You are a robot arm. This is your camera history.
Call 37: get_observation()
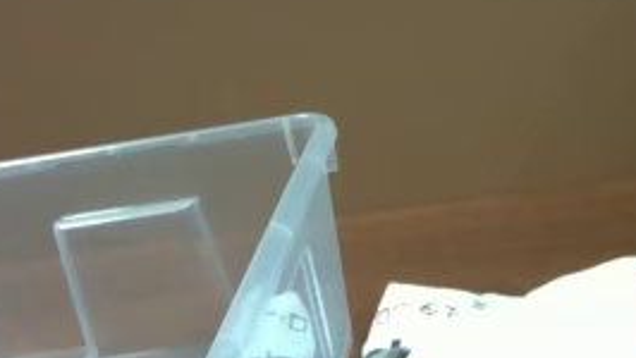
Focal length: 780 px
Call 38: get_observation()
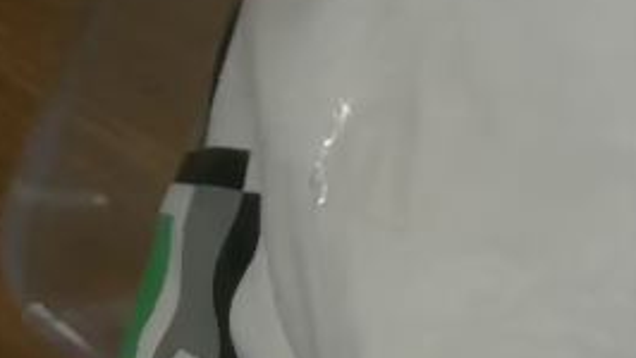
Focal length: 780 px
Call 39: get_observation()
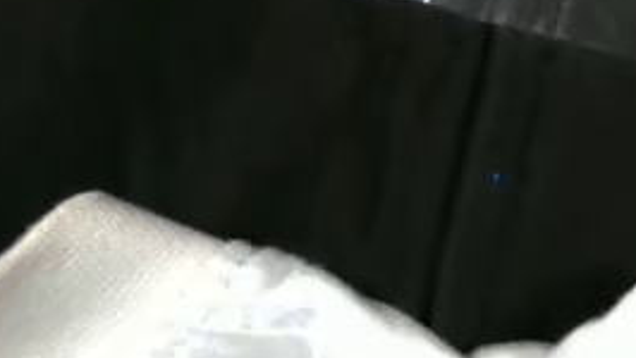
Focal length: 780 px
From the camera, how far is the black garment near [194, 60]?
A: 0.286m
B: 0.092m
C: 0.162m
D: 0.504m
C
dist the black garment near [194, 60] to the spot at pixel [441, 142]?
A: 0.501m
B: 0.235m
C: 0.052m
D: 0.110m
C
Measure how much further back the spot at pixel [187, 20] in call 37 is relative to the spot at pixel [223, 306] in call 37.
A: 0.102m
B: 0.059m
A
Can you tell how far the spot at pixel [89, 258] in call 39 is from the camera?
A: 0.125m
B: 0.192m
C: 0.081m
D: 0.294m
A
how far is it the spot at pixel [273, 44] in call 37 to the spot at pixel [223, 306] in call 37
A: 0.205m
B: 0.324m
A
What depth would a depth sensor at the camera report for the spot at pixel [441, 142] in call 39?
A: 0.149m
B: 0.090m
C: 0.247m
A
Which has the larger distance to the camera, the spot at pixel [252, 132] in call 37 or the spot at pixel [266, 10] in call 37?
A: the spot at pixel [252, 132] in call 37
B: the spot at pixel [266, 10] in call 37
B
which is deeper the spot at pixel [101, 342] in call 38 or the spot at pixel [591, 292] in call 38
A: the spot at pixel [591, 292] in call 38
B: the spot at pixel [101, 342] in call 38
B
